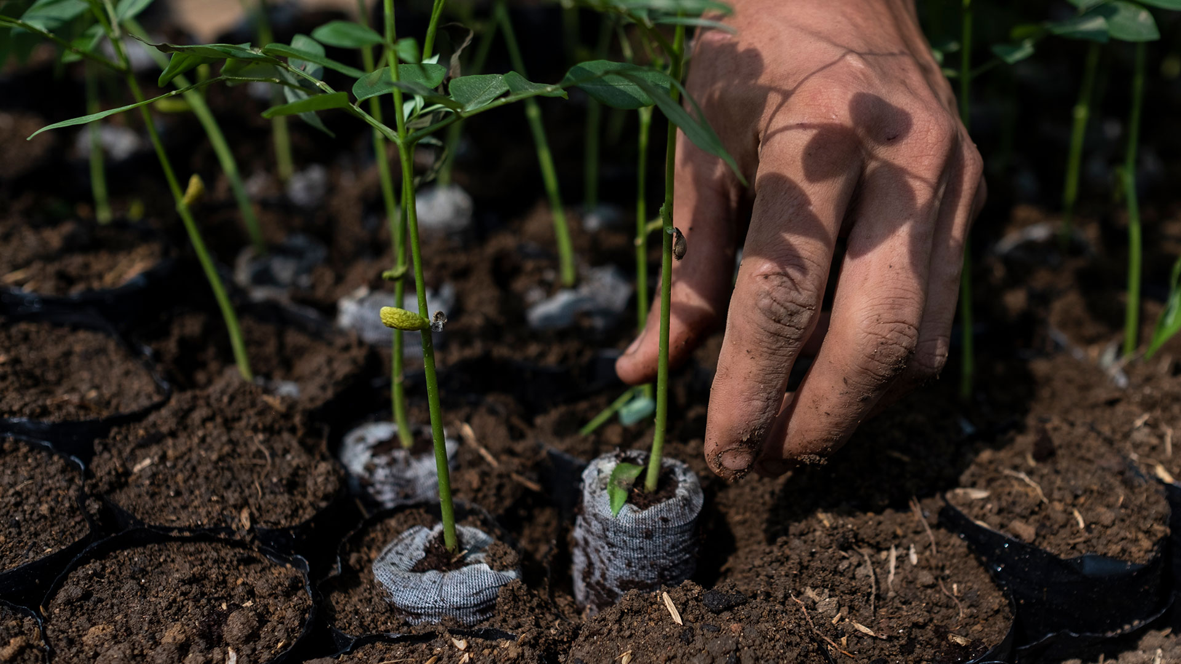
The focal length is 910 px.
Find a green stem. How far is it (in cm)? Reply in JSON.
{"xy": [666, 276], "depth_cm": 23.9}
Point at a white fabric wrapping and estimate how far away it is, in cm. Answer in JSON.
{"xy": [633, 535], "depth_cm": 25.4}
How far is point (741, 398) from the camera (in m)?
0.237
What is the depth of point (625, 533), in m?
0.254
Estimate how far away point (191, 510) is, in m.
0.276
